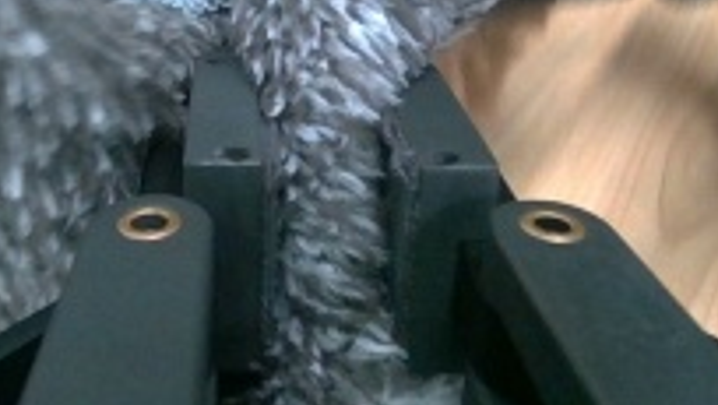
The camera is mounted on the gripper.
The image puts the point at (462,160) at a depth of 86 mm.
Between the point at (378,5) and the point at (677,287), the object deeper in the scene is the point at (677,287).
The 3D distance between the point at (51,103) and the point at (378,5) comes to 43 mm.
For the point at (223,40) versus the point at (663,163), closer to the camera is the point at (223,40).
